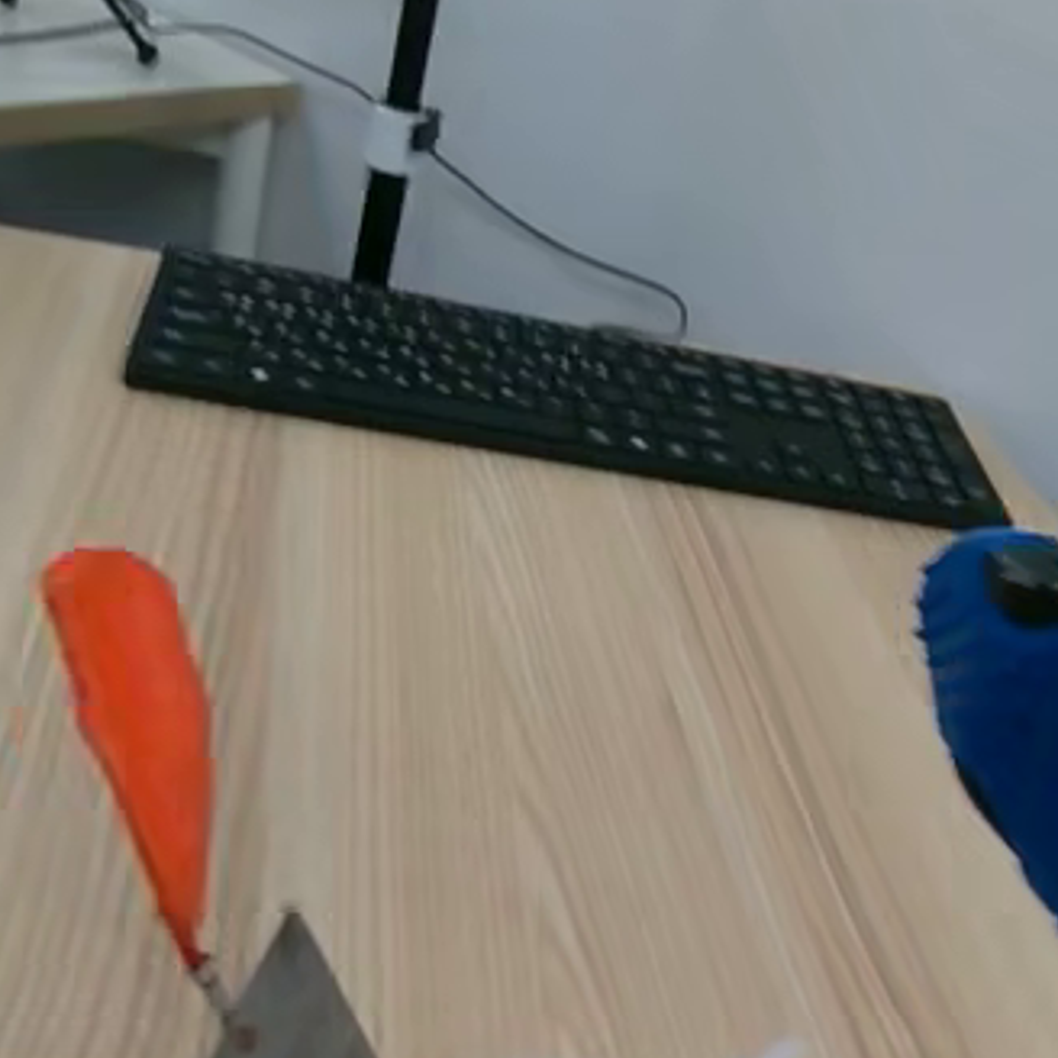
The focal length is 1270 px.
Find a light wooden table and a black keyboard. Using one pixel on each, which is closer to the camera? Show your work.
Light wooden table: at (572, 743), depth ≈ 41.5 cm
Black keyboard: at (540, 391), depth ≈ 59.2 cm
Compare the depths: 41.5 < 59.2
Closer to the camera: light wooden table
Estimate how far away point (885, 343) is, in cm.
77.0
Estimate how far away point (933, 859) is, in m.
0.412
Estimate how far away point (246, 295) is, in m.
0.593
